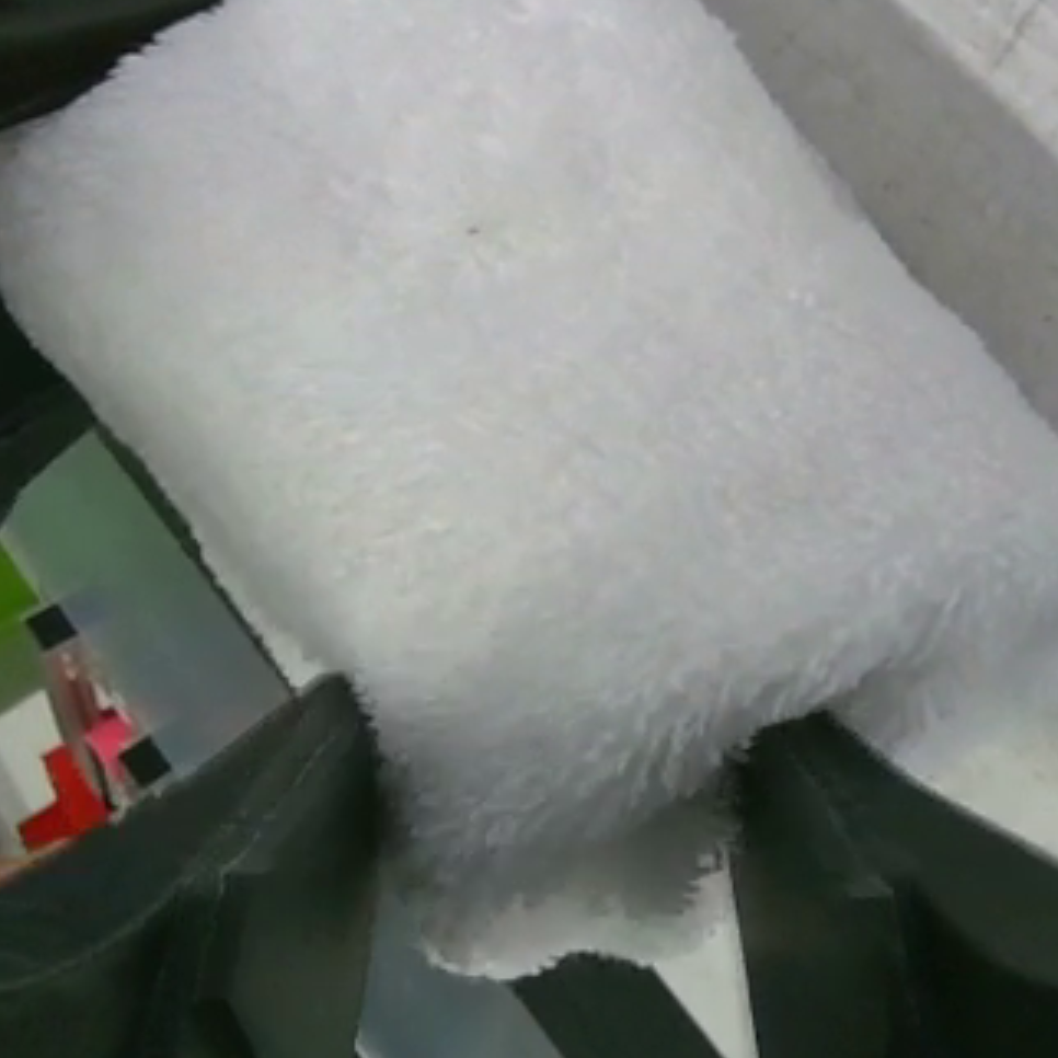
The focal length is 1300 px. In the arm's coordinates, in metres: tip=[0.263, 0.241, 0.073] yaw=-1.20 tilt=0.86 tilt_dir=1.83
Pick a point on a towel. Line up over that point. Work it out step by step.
Towel: at (553, 412)
Where the gripper would land: (905, 429)
Gap right in the image ~ -0.007 m
Gap up in the image ~ 0.031 m
Image right, in the arm's axes = (cos(yaw), sin(yaw)) = (cos(-1.20), sin(-1.20)) = (0.362, -0.932)
Image up, in the arm's axes = (-sin(yaw), cos(yaw)) = (0.932, 0.362)
Move = gap right * image right + gap up * image up = -0.007 * (0.362, -0.932) + 0.031 * (0.932, 0.362) = (0.026, 0.018) m
Goal = tip + move = (0.263, 0.241) + (0.026, 0.018) = (0.289, 0.259) m
Distance to move = sqrt(0.026**2 + 0.018**2) = 0.032 m
Lined up before moving (within 0.02 m)? 0.032 >= 0.02, so no
